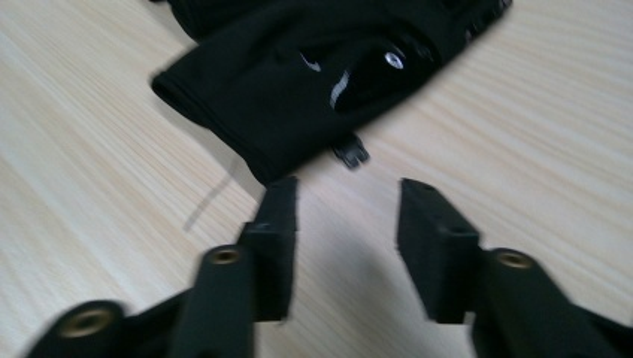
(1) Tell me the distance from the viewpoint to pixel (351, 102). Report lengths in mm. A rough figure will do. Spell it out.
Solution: One hundred fifty millimetres.
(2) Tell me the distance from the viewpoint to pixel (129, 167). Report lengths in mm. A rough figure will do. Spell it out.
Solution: One hundred forty-six millimetres.
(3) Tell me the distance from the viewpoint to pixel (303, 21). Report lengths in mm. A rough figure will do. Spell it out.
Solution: One hundred sixty-eight millimetres.
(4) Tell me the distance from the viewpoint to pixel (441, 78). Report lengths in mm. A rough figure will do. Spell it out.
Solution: One hundred seventy-two millimetres.
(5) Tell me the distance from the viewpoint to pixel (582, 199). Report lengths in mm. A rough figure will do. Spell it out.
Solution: One hundred thirty-seven millimetres.
